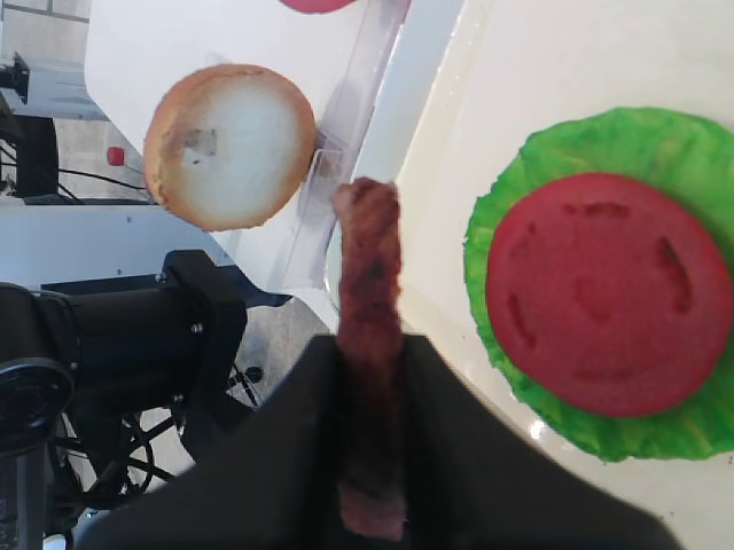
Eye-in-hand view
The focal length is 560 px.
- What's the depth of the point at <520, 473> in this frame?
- 0.068 m or so.
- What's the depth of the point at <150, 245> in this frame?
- 1.002 m or so.
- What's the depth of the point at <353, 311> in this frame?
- 0.107 m or so.
